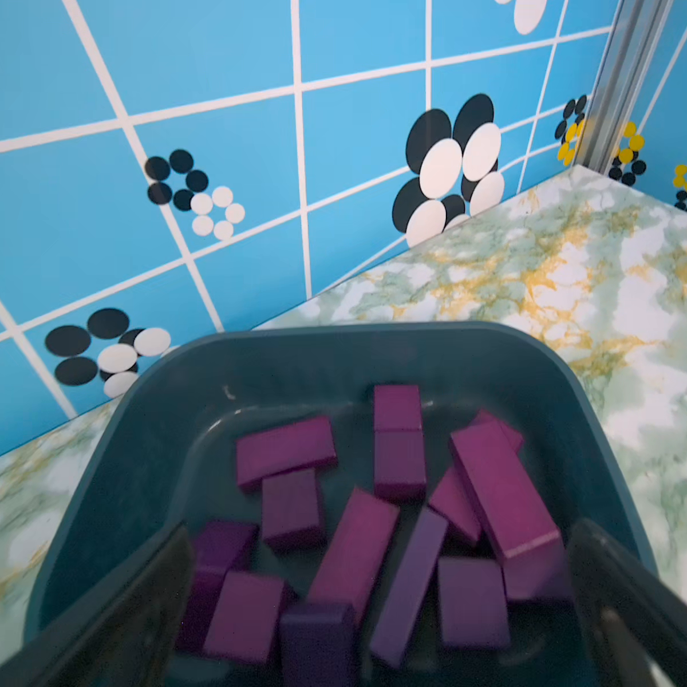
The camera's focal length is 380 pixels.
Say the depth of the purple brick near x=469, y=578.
Approx. 174 millimetres
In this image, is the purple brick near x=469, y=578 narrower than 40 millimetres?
Yes
